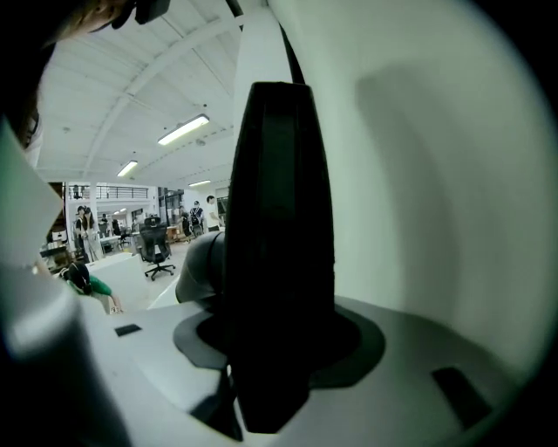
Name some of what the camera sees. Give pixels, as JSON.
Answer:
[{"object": "office chair", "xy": [156, 249]}, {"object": "dark block", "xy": [279, 254]}]

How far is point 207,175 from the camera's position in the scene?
14.884ft

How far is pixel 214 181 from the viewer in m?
4.58

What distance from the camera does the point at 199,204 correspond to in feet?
13.15

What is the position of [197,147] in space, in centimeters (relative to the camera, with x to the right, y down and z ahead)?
(-217.3, -206.7, 283.7)

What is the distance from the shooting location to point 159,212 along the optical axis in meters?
4.41

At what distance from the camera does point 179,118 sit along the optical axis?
1.68 metres

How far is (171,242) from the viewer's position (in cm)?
434.3

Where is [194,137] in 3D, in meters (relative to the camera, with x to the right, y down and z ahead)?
(-1.981, -2.050, 2.414)

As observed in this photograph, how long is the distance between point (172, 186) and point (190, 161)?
204.8 cm

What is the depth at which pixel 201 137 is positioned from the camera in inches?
98.00

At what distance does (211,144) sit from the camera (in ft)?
9.42
